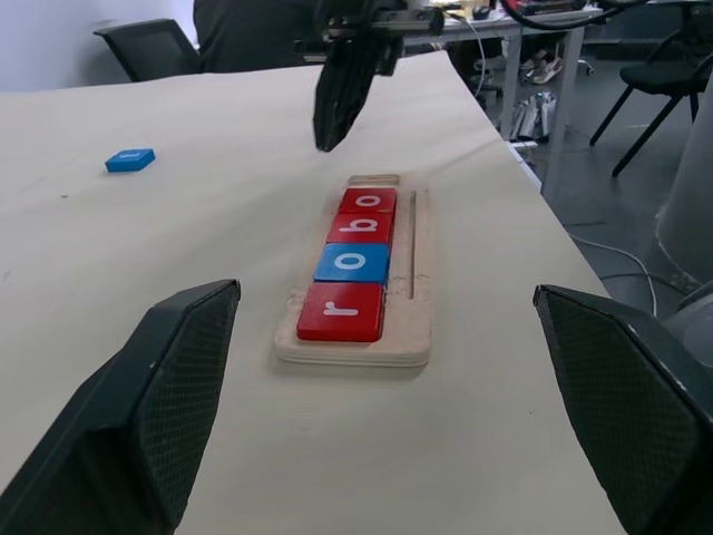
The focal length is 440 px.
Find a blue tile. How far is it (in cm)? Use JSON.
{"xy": [345, 262], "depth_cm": 20.3}
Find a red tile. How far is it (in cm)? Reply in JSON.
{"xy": [340, 311], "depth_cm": 17.3}
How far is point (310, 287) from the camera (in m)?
0.189
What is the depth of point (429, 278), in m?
0.194
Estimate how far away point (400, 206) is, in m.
0.257
